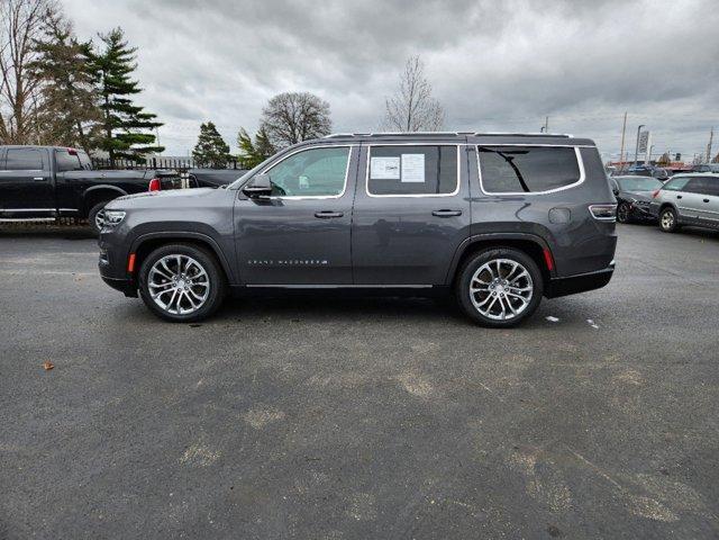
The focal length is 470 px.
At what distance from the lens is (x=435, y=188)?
4715 mm

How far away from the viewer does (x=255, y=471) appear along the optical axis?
254 cm

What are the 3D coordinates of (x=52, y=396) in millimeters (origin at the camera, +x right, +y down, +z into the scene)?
(-2155, 886, 3320)

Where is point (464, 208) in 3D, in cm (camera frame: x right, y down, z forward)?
(103, -60, 466)

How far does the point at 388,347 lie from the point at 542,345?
4.70ft

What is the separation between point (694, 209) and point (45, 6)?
84.7 feet

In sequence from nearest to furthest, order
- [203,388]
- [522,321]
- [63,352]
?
[203,388] → [63,352] → [522,321]

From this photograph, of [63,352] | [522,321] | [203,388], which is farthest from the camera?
[522,321]

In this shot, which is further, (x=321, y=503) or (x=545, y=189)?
(x=545, y=189)

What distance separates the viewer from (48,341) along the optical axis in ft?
14.4

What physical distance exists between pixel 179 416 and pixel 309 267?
2.06 m

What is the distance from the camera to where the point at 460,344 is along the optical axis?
4387 mm

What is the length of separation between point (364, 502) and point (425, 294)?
2737 mm

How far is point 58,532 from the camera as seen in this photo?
6.90 ft

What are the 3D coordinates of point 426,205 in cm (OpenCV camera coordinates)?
(66, -63, 465)

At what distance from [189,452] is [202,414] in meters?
0.43

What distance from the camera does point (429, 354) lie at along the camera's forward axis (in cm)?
414

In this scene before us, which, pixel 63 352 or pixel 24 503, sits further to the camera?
pixel 63 352

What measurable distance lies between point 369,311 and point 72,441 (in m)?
3.22

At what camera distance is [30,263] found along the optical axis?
791cm

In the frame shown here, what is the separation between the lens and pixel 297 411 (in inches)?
125

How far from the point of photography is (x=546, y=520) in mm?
2211

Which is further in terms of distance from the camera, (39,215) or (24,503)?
(39,215)
